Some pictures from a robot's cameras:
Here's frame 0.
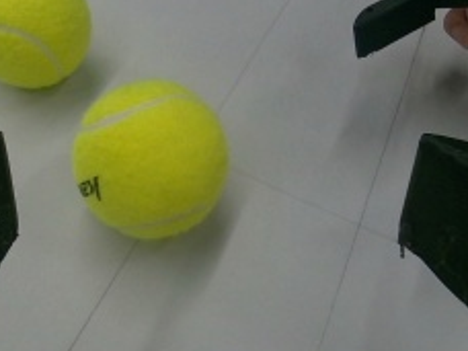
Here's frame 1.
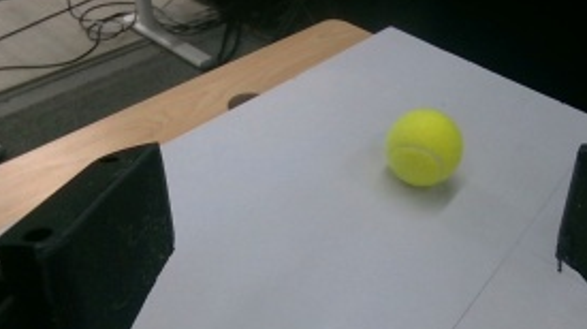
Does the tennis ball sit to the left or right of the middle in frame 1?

right

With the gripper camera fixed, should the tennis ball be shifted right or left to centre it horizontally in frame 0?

right

